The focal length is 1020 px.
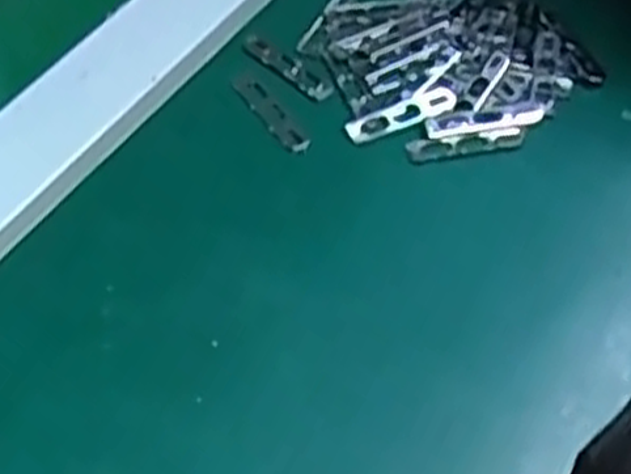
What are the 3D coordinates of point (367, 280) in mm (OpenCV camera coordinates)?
(17, 14, 334)

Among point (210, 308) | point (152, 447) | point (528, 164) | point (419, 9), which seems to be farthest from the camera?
point (419, 9)

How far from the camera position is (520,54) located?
398 millimetres

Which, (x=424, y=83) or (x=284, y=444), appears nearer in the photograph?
(x=284, y=444)

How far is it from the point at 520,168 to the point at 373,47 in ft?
0.254

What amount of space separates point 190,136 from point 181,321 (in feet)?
0.271

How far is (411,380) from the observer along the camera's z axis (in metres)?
0.310

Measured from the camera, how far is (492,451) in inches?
11.49

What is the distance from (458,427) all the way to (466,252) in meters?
0.068

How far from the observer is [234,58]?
39.5 cm

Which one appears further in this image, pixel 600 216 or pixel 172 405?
pixel 600 216

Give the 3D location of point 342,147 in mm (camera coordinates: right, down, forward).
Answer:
(10, -32, 368)

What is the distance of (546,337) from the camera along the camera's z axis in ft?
1.055

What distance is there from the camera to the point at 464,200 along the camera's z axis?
1.158ft

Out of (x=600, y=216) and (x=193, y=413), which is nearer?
(x=193, y=413)

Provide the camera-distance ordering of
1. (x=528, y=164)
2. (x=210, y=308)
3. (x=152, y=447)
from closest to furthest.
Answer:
(x=152, y=447) < (x=210, y=308) < (x=528, y=164)

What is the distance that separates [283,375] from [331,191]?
7.5cm

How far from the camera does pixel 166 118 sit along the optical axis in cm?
37.5

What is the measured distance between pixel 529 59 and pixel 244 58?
0.361 feet

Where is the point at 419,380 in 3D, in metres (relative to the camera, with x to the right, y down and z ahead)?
(0.031, 0.043, 0.310)

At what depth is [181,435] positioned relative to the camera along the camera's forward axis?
0.953 ft

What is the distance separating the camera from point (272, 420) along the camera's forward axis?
297 mm

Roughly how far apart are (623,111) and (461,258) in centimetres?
9.4
